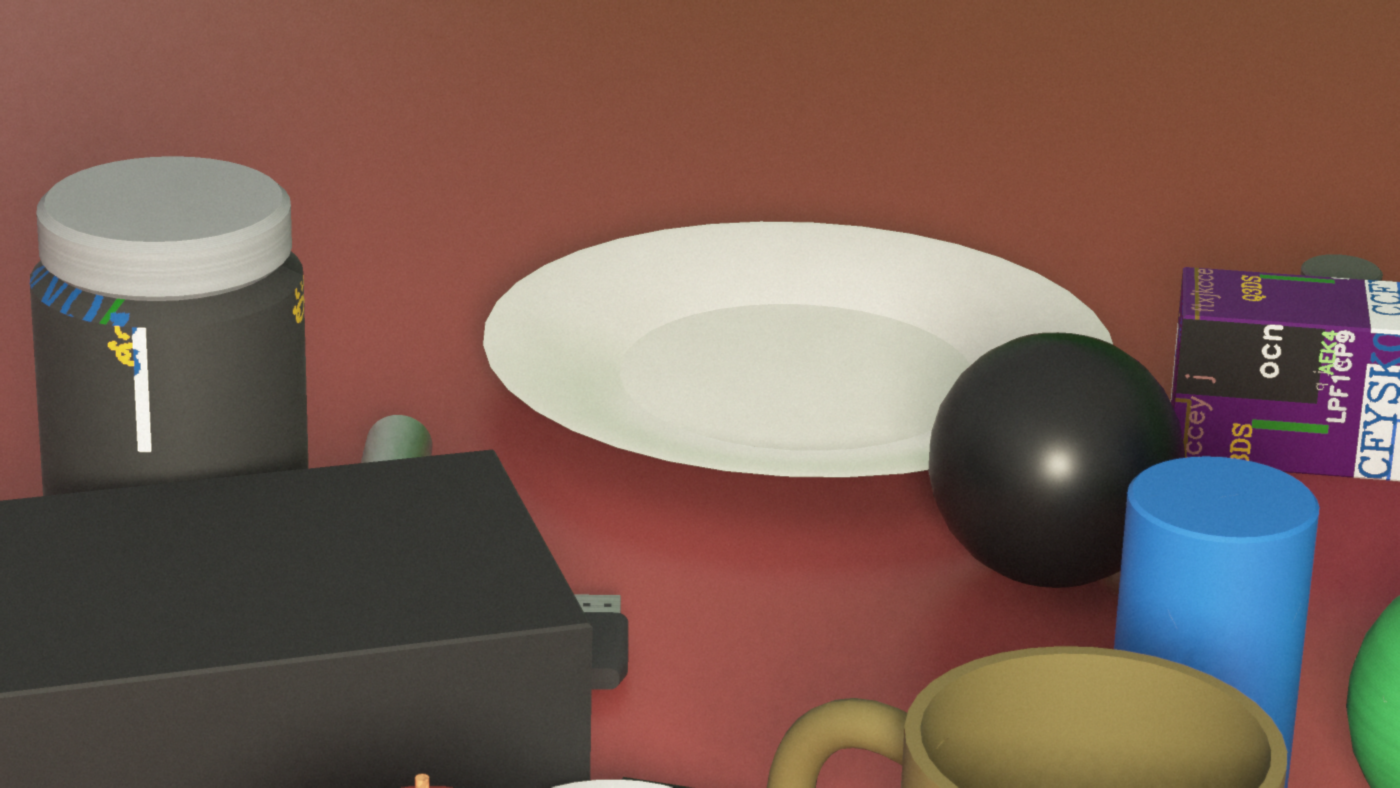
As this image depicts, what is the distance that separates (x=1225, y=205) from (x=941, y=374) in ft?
0.61

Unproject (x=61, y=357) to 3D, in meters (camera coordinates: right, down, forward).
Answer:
(-0.153, -0.009, 0.803)

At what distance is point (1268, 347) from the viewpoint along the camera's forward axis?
0.93 metres

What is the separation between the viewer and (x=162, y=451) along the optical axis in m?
0.80

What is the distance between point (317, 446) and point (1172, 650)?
0.30m

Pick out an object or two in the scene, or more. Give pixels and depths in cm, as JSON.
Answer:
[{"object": "plate", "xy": [766, 342], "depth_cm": 100.5}, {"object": "ball", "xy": [1048, 455], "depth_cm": 83.6}]

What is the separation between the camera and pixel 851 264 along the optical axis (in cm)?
104.4

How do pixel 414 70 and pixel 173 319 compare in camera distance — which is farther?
pixel 414 70

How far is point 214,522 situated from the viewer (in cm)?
77.5

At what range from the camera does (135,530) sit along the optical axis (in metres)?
0.77

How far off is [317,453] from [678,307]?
0.14 m

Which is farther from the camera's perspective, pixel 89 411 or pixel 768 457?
pixel 768 457

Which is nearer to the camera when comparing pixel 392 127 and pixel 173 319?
pixel 173 319

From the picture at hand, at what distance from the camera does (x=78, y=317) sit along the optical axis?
79.5 centimetres

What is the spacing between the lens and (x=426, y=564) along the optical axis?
759mm

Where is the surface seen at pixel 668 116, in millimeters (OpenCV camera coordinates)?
(-11, -99, 1195)

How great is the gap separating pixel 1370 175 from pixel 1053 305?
0.656 ft

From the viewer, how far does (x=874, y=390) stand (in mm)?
976
